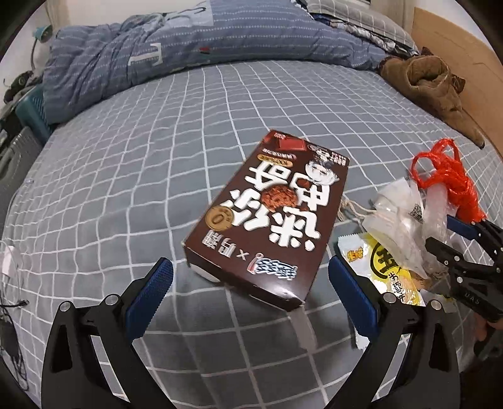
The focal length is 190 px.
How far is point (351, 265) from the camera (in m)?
0.156
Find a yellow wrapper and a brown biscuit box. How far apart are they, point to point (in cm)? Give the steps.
Yellow wrapper: pixel (367, 257), depth ≈ 15.9 cm
Brown biscuit box: pixel (262, 236), depth ≈ 12.8 cm
Gap in the image plane ≈ 11.1 cm
Depth gap = 15.9 − 12.8 = 3.1 cm
Straight-line distance = √(gap in the image plane² + depth gap²) = √(11.1² + 3.1²) = 11.5 cm
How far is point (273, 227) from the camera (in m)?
0.131
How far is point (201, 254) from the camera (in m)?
0.122
